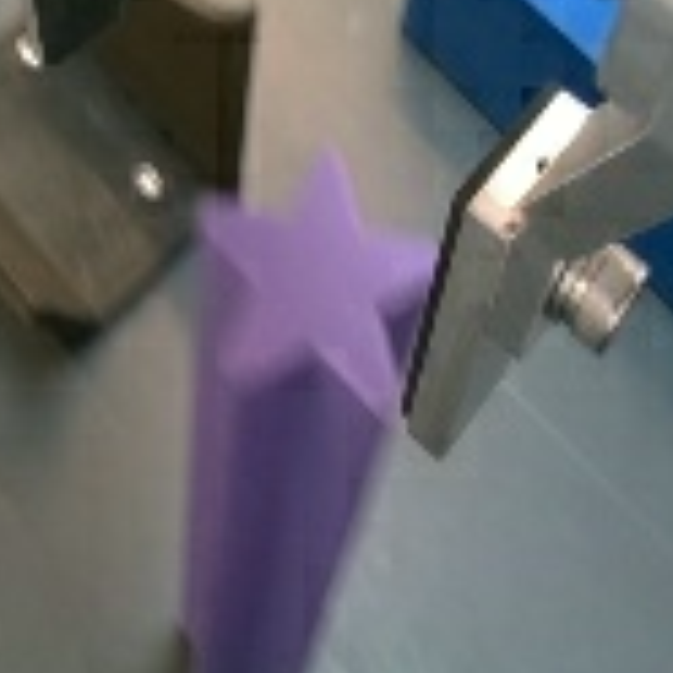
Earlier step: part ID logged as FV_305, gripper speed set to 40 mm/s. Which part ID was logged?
FV_305

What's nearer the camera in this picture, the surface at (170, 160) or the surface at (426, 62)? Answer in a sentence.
Of the surface at (426, 62) and the surface at (170, 160), the one nearer the lens is the surface at (170, 160).

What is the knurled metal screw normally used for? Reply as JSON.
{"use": "fastening or clamping parts together by hand"}

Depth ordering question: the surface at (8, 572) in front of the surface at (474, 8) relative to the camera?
yep

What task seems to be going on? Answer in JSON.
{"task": "gripping or releasing a purple star-shaped prism with a robot gripper"}

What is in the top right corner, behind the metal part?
It is a blue object with flat sides, like a box or block.

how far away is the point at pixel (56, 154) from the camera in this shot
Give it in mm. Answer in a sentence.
From the viewpoint of this photo, the point at pixel (56, 154) is 333 mm away.

